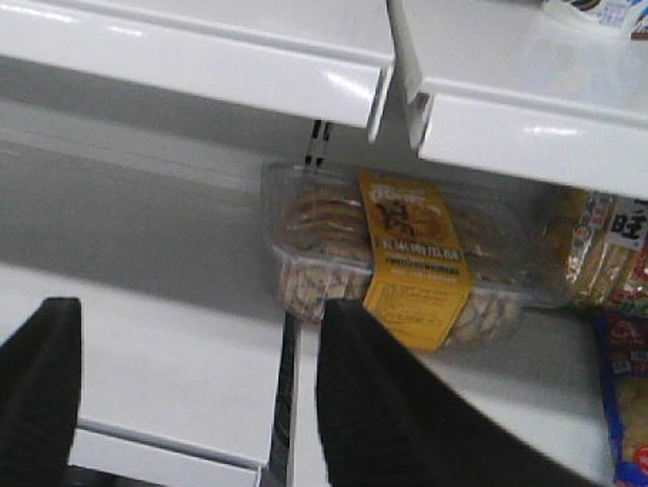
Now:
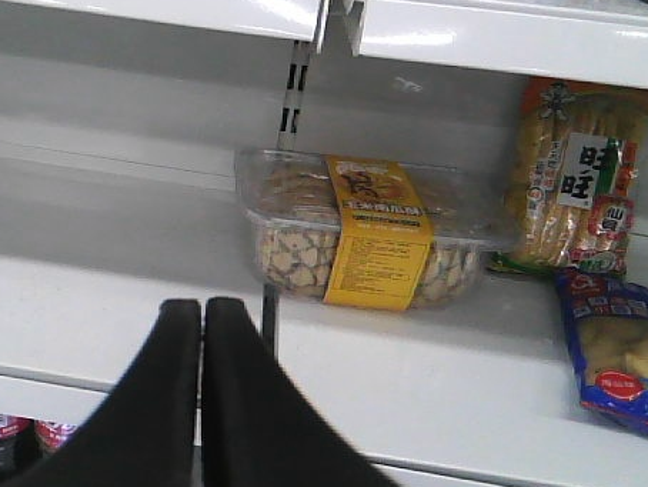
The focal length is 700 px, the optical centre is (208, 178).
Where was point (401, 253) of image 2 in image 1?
[436, 301]
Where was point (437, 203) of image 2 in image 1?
[477, 241]
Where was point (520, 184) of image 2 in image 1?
[566, 218]
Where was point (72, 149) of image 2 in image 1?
[91, 140]
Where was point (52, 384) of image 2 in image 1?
hidden
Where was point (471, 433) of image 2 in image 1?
out of view
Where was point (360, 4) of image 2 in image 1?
[425, 97]
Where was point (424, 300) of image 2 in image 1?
[455, 342]
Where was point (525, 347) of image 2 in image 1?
[558, 402]
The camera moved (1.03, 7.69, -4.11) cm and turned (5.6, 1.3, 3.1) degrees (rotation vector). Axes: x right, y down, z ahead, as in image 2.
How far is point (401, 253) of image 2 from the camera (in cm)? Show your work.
Match in image 1: (436, 301)
Lens distortion: small
With the camera's turn undone = (436, 301) rotated by (-5.6, -1.3, -3.1) degrees = (431, 359)
Disparity in y = 359 − 253 = 106 px
Pixels from centre = 359 − 178 = 181 px
Depth = (focal length × move down − pixels from centre × move ahead) / disparity = (700 × 7.69 − 181 × (-4.11)) / 106 = (5383 − (-743.91)) / 106 = 6126.91 / 106 = 57.8 cm
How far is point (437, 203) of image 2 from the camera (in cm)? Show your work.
Match in image 1: (477, 241)
Lens distortion: small
With the camera's turn undone = (477, 241) rotated by (-5.6, -1.3, -3.1) degrees = (467, 296)
Disparity in y = 296 − 203 = 93 px
Pixels from centre = 296 − 178 = 118 px
Depth = (focal length × move down − pixels from centre × move ahead) / disparity = (700 × 7.69 − 118 × (-4.11)) / 93 = (5383 − (-484.98)) / 93 = 5867.98 / 93 = 63.1 cm
